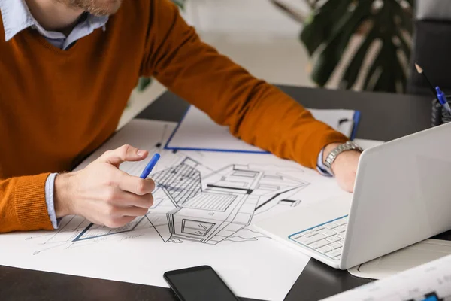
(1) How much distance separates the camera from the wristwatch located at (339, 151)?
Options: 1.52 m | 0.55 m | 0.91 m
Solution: 1.52 m
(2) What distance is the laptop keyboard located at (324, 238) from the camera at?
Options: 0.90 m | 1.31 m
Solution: 1.31 m
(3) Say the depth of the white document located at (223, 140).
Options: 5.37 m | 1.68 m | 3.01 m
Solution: 1.68 m
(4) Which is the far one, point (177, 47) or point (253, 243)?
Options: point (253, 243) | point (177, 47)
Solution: point (177, 47)
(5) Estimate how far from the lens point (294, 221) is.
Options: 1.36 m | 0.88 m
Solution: 1.36 m
